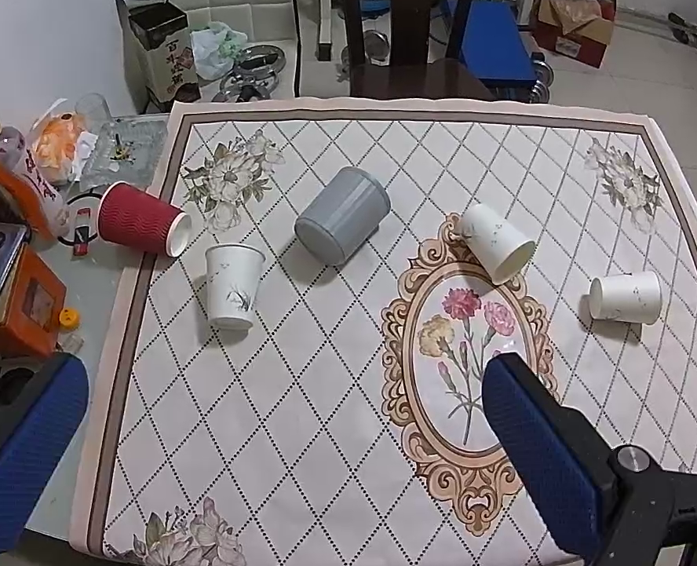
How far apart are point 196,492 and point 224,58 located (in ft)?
3.764

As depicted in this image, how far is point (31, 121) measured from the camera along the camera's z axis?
694mm

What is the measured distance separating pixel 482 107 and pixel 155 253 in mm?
581

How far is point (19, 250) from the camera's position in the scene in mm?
477

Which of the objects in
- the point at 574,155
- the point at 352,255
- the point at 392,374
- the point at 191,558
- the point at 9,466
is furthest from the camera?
the point at 574,155

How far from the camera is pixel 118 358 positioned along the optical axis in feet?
1.797

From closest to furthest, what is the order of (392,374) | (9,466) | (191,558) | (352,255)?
(9,466)
(191,558)
(392,374)
(352,255)

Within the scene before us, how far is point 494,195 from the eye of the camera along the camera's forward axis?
67.9 cm

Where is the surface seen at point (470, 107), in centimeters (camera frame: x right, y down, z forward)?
(21.5, -29.0, 76.7)

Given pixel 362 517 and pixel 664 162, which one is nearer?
pixel 362 517

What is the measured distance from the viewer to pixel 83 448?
489 mm

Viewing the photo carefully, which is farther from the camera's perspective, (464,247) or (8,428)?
(464,247)

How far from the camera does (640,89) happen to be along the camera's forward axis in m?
1.946

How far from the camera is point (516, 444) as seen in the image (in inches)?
4.31

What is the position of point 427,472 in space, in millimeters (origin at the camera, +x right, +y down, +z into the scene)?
(90, 209, 498)

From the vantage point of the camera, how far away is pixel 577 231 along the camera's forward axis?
2.138 ft

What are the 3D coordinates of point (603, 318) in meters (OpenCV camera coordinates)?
(0.339, 0.056, 0.574)

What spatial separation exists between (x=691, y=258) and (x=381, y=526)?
0.603 m

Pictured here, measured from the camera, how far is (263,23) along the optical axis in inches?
51.25

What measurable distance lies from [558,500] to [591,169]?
750mm

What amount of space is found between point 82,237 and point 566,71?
217.6 centimetres

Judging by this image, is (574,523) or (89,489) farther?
(89,489)

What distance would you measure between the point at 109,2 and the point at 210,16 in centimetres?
41.9
